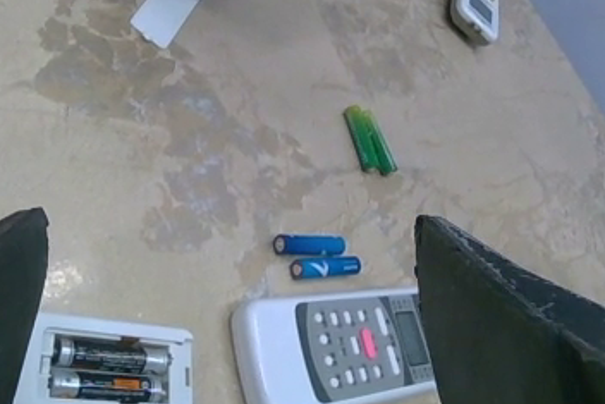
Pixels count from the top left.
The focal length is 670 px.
**Question:** Euclidean distance, fingertips → the remote control seen at 325,355?
**Answer:** 18.1 cm

